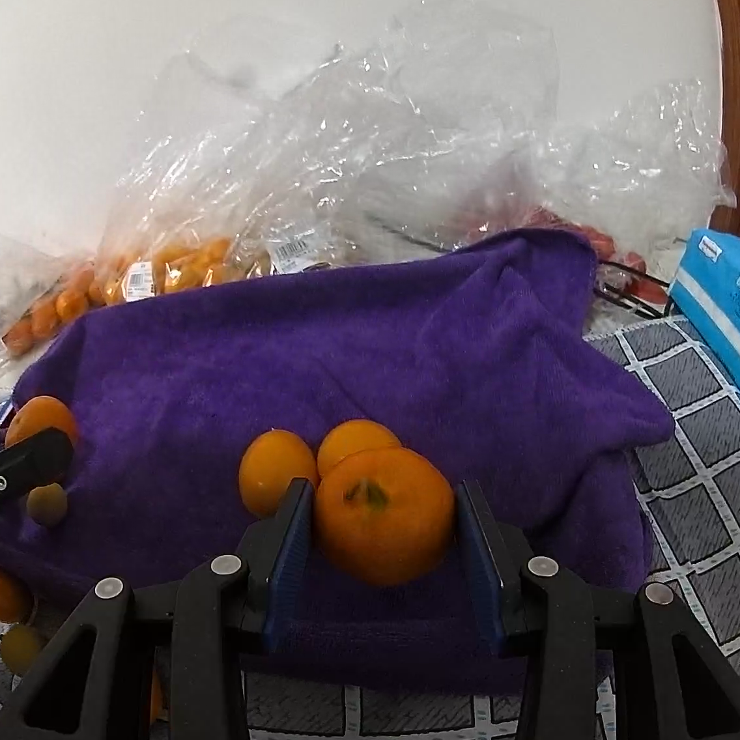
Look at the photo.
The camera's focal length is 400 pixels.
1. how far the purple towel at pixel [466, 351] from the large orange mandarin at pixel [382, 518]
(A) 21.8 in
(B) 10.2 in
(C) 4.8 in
(C)
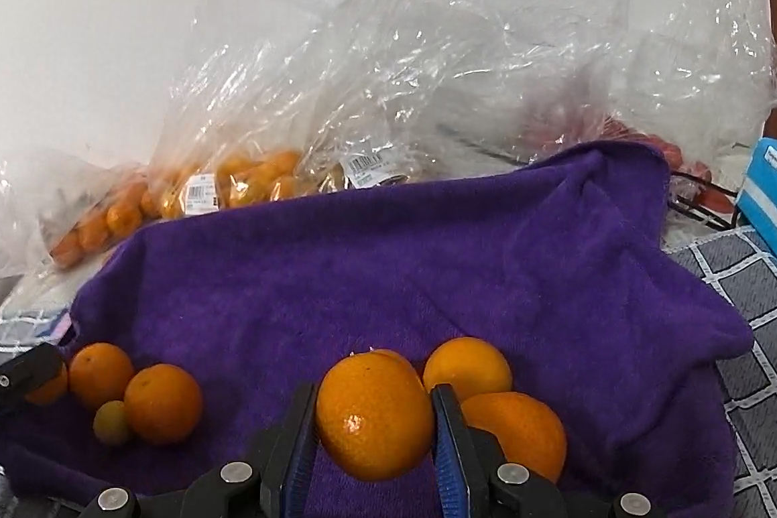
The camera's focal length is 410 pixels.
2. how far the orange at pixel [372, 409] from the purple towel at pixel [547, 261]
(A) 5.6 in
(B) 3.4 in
(A)
